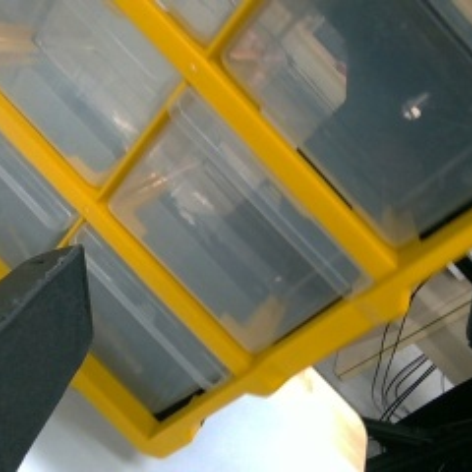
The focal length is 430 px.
<question>I'm wondering how far the organizer at column 83, row 73 is from the organiser at column 211, row 213.
(a) 22.4 cm (b) 9.1 cm (c) 5.8 cm (d) 14.3 cm</question>
<answer>b</answer>
<question>Please tell me how long the organiser at column 211, row 213 is.
(a) 19.4 cm (b) 34.2 cm (c) 11.0 cm</question>
<answer>c</answer>
